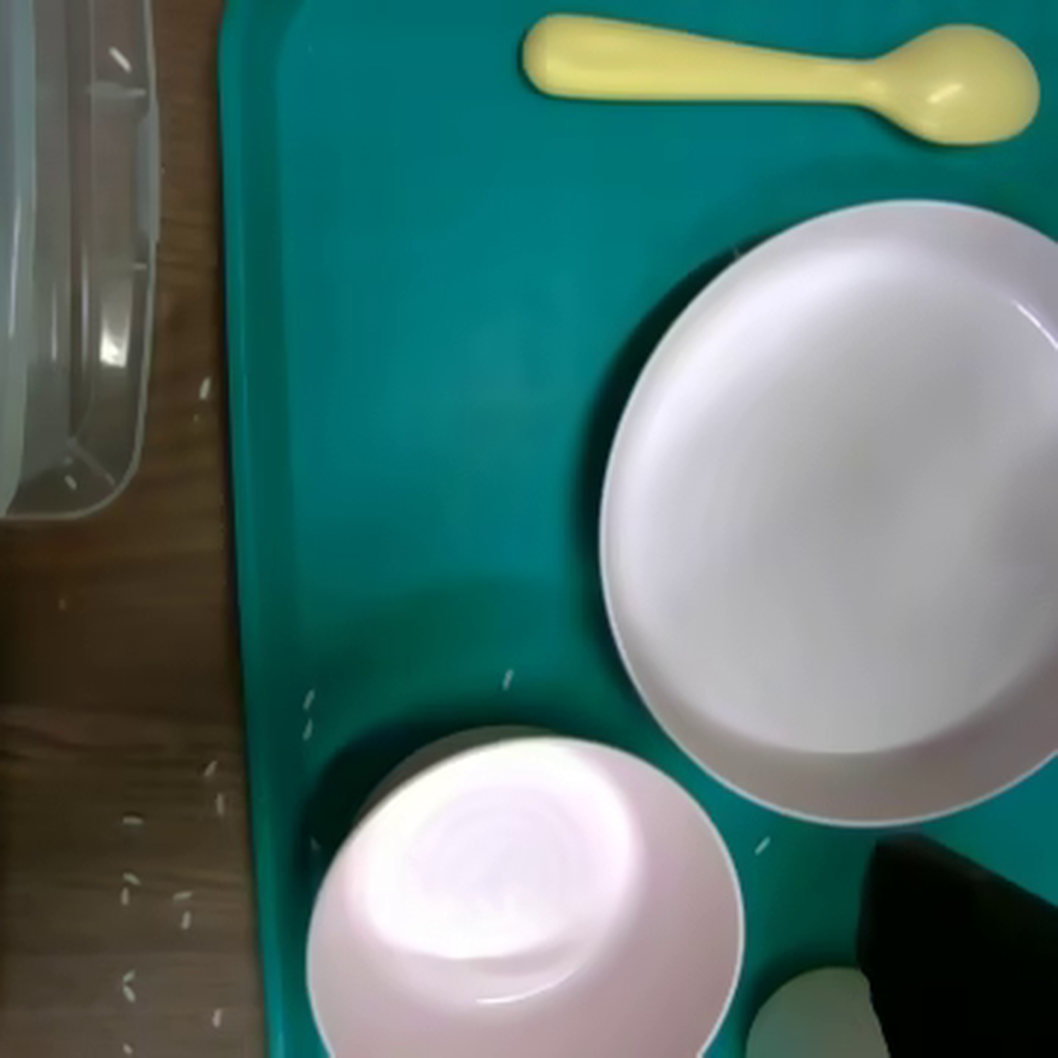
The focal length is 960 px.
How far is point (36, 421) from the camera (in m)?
0.26
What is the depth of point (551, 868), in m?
0.30
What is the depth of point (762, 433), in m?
0.29
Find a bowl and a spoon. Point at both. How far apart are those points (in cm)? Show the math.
Bowl: pixel (527, 930), depth ≈ 30.0 cm
Spoon: pixel (950, 86), depth ≈ 27.7 cm
Offset across the image ≈ 28.3 cm
Depth offset = 30.0 - 27.7 = 2.3 cm
Distance = sqrt(offset across the image^2 + depth offset^2) = sqrt(28.3^2 + 2.3^2) = 28.4 cm
